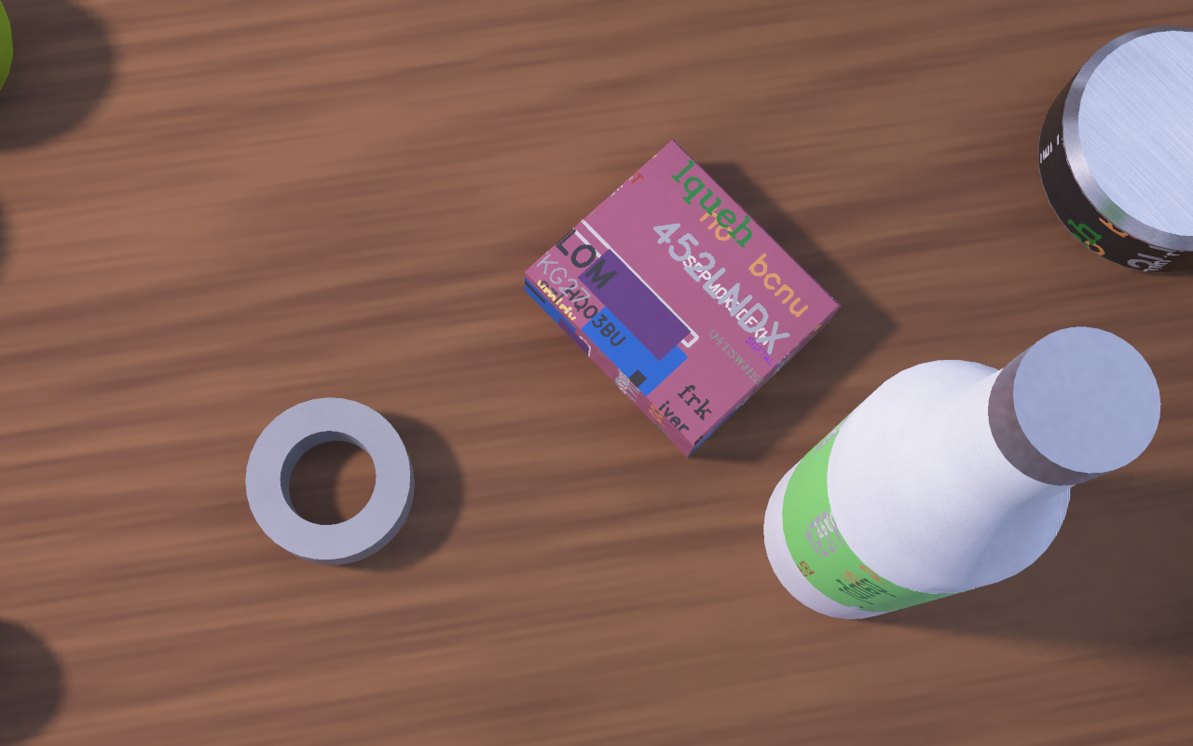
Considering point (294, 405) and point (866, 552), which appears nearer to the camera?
point (866, 552)

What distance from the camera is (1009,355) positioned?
54.2 centimetres

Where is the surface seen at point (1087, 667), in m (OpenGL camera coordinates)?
(0.170, -0.102, -0.519)

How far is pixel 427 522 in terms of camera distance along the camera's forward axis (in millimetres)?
520

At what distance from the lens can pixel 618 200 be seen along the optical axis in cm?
52.2

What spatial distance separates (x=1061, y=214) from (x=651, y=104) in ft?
0.51

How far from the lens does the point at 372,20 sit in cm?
56.0

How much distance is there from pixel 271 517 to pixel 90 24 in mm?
202

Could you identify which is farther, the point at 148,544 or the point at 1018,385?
the point at 148,544

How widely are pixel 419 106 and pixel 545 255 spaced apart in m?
0.08

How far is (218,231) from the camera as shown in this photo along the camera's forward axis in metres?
0.54

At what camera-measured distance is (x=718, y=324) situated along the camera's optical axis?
51.4 cm

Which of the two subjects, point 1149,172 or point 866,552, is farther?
point 1149,172

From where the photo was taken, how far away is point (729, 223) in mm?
522

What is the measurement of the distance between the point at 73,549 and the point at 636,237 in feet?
0.72

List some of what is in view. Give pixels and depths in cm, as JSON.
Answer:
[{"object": "box", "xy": [679, 297], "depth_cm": 51.5}, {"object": "bottle", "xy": [956, 474], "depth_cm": 34.4}]

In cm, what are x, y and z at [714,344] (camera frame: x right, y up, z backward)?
(4.0, 1.0, -51.2)

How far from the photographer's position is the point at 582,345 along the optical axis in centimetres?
52.9
